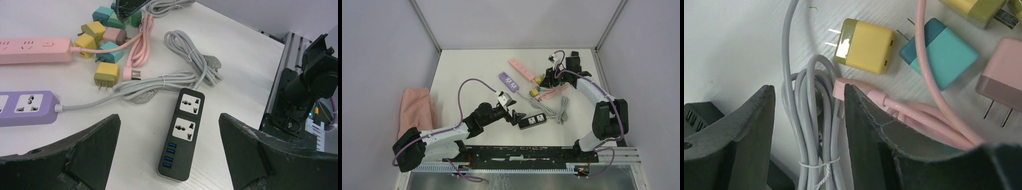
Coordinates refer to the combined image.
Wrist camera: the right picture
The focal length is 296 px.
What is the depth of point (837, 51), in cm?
26.5
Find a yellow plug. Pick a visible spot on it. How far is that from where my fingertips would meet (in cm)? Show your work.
Where the fingertips would meet: pixel (808, 89), depth ≈ 15.0 cm
Yellow plug: pixel (865, 45), depth ≈ 25.2 cm
Forward = object depth − fingertip depth = 25.2 − 15.0 = 10.2 cm
Right of the fingertips ≈ 4.7 cm
Down from the fingertips ≈ -2.6 cm
Distance = √(forward² + right² + down²) = √(10.2² + 4.7² + (-2.6)²) = 11.5 cm
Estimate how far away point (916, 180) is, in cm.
4.9
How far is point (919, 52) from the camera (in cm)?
22.6
